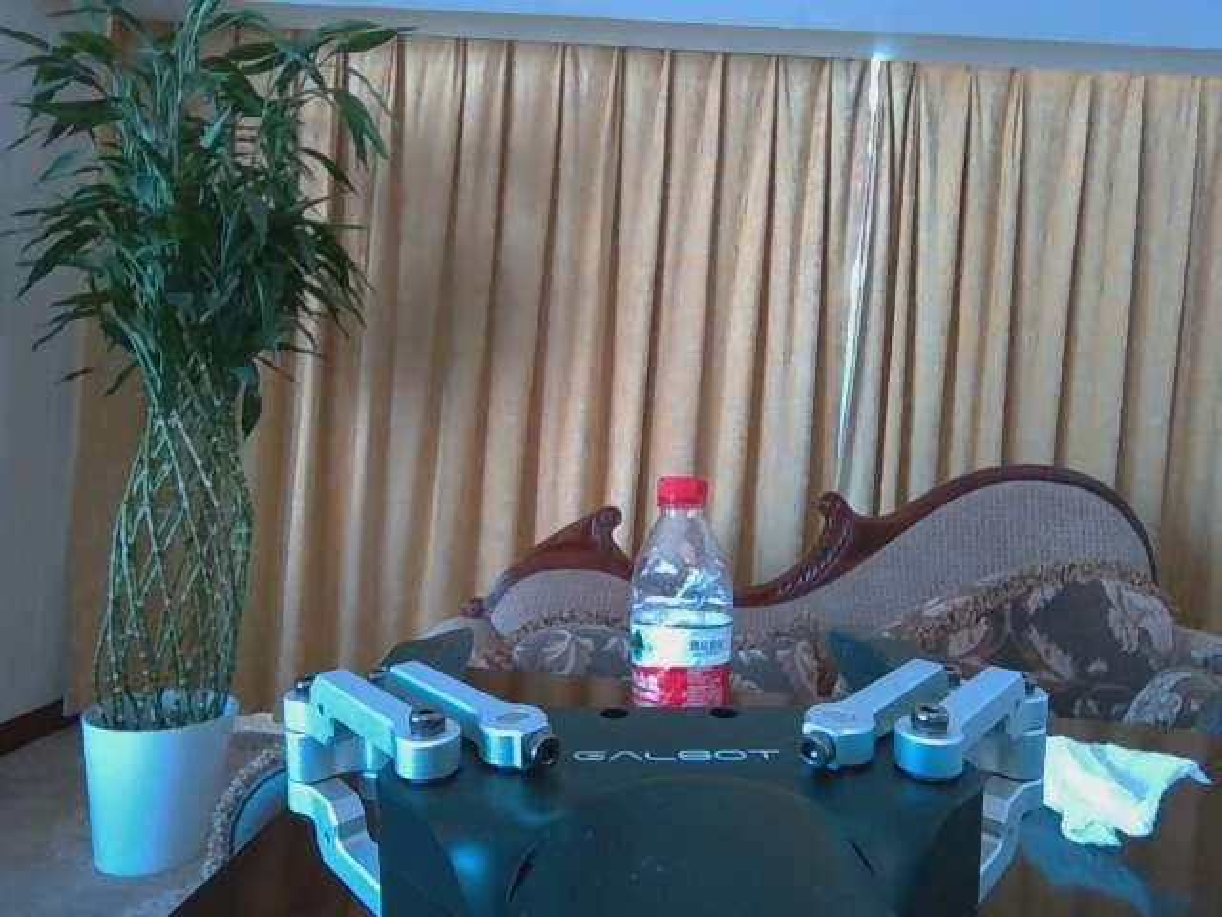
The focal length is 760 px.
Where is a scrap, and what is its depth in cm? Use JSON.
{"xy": [1117, 789], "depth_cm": 47.0}
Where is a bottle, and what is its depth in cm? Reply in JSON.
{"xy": [684, 610], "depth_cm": 46.1}
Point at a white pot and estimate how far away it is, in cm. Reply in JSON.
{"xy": [153, 784], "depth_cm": 169.0}
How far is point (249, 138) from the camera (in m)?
2.076
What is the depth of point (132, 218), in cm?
164.6
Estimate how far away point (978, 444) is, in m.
2.432
